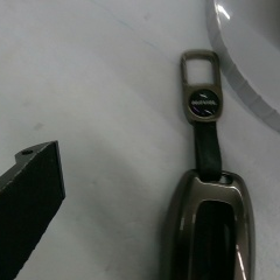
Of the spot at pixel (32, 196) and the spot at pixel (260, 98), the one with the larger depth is the spot at pixel (260, 98).
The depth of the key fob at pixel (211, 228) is 0.11 m.
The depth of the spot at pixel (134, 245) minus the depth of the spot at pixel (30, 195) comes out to 0.05 m.
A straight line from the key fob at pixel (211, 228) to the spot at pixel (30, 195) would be 0.08 m long.
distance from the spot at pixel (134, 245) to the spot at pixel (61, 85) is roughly 0.09 m
